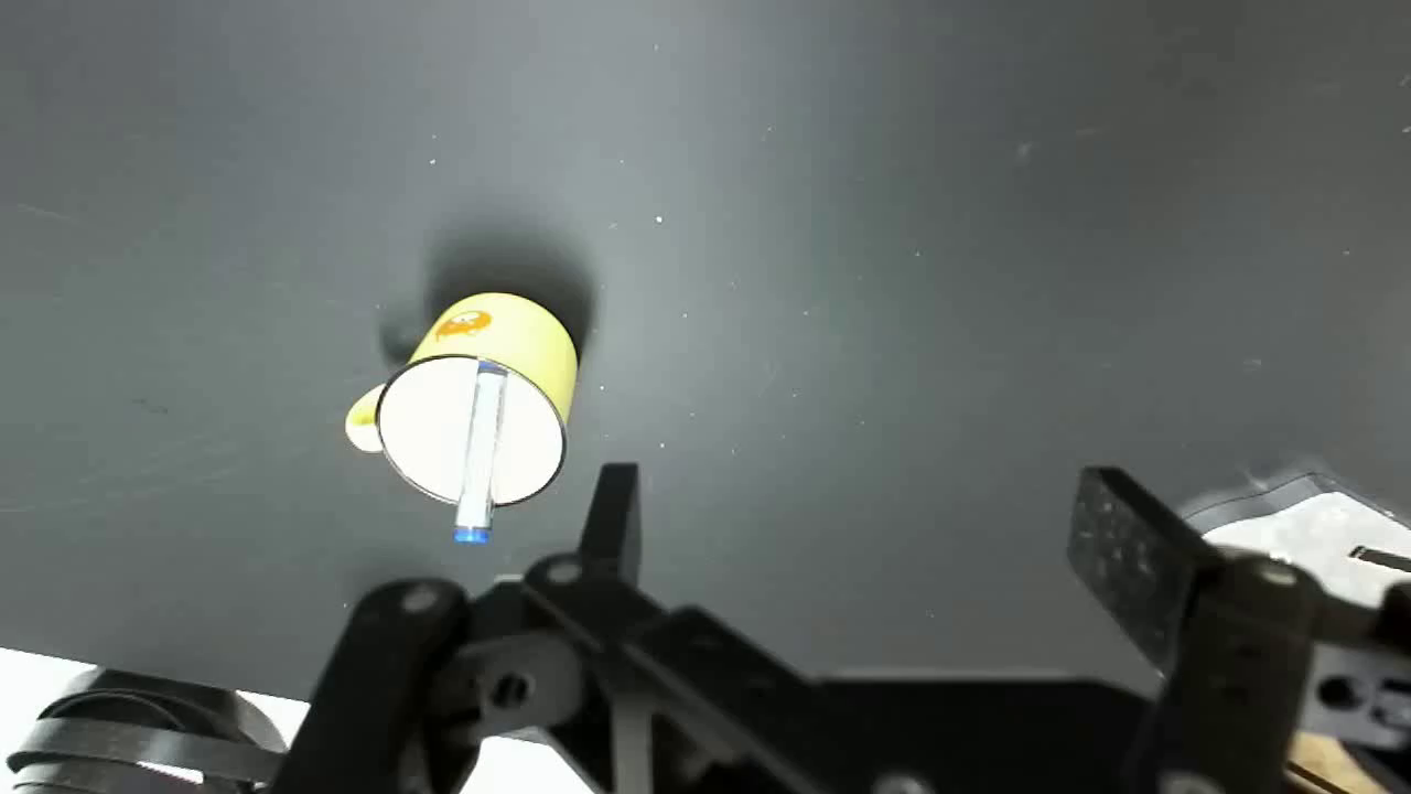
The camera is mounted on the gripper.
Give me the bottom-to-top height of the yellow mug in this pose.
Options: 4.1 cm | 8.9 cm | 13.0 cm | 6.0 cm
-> 8.9 cm
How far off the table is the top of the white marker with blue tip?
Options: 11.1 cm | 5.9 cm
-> 11.1 cm
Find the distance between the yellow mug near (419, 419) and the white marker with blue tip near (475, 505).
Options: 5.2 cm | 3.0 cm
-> 5.2 cm
